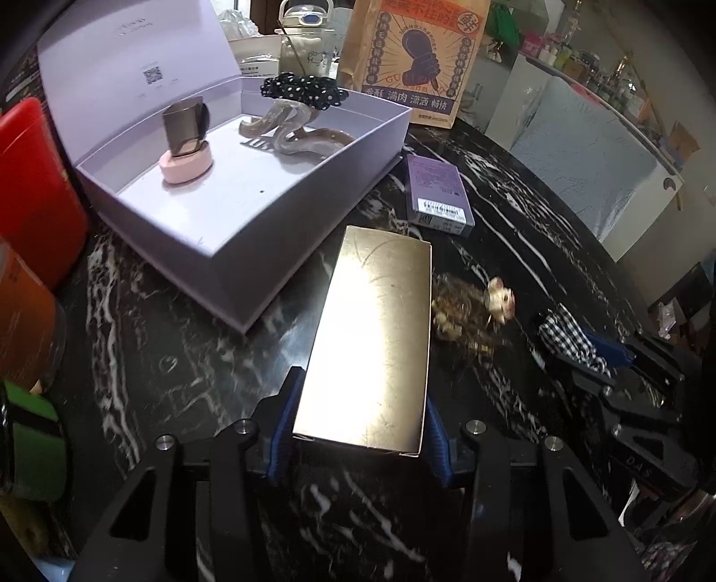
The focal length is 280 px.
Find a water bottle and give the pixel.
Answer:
(307,40)

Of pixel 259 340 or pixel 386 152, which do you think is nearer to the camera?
pixel 259 340

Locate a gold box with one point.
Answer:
[371, 340]

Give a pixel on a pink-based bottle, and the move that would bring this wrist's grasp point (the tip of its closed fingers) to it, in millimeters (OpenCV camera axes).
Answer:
(185,139), offset (-140, -169, 33)

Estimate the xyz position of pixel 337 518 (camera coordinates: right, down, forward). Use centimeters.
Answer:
(-0.9, 9.7, 9.6)

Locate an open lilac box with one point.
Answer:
[251, 210]

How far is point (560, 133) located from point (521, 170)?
55.6cm

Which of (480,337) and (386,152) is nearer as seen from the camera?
(480,337)

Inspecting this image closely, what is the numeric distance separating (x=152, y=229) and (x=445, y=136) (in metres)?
0.355

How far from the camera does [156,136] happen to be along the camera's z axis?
184 mm

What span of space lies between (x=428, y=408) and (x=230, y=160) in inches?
9.87

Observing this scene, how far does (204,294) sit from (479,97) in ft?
7.859

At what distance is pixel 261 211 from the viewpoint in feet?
0.334

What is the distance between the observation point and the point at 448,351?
0.483 ft

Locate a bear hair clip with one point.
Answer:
(474,308)

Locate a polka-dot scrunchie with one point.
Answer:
(304,91)

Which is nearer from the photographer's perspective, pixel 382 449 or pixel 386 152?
pixel 382 449

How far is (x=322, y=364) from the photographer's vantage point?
9.5 centimetres

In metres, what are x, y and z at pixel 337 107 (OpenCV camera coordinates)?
(-0.019, -0.198, 0.227)

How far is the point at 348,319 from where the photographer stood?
0.105m

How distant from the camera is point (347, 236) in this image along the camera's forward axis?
0.415 feet

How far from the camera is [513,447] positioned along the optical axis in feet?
0.227

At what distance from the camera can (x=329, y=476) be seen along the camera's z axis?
4.19 inches
